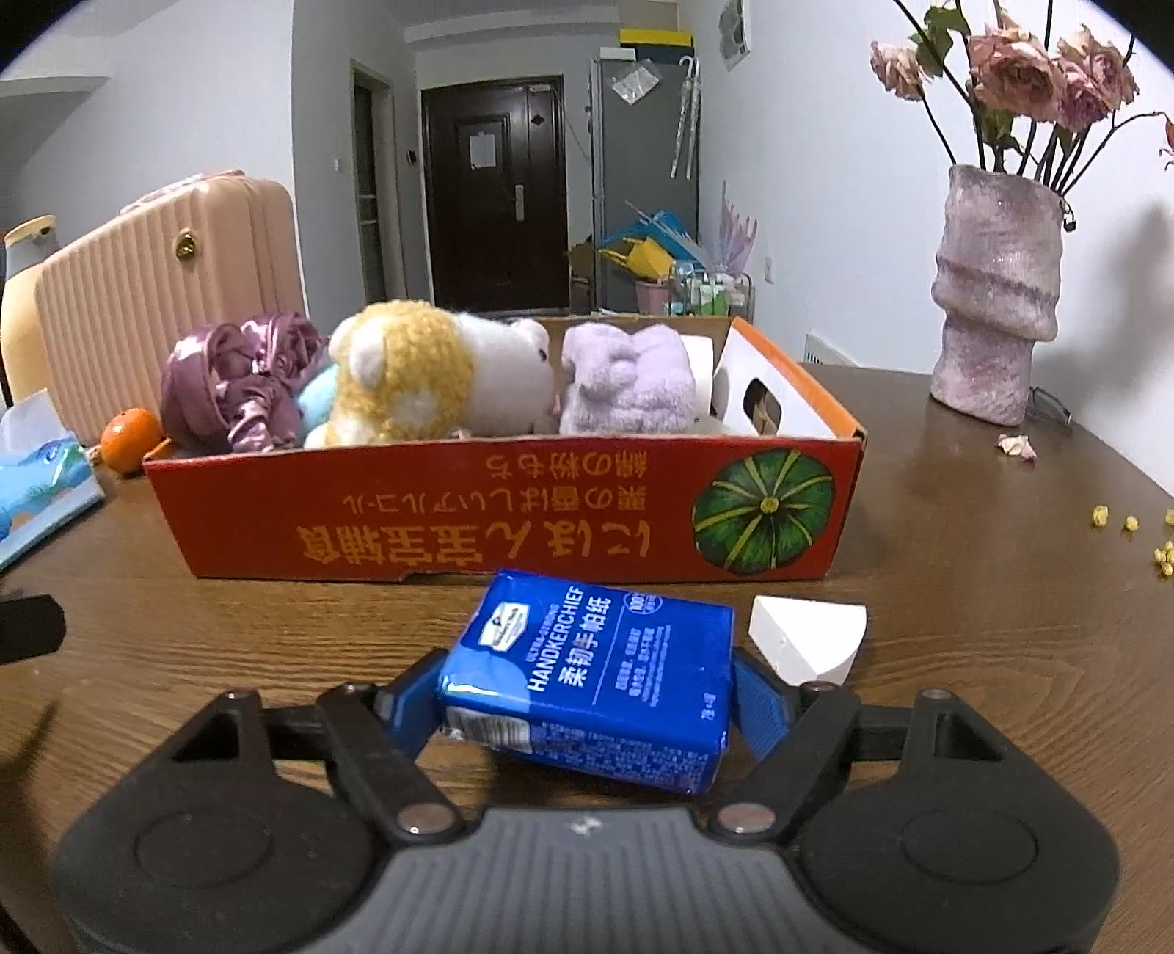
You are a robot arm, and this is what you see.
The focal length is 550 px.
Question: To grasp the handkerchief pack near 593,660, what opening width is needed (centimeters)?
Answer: roughly 6.7 cm

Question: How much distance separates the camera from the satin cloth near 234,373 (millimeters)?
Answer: roughly 220 mm

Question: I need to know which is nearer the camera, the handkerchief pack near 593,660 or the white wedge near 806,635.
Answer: the handkerchief pack

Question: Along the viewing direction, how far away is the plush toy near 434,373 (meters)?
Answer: roughly 0.209 m

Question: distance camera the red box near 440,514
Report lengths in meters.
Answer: roughly 0.212 m

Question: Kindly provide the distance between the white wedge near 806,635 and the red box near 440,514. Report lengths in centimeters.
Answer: roughly 14.5 cm

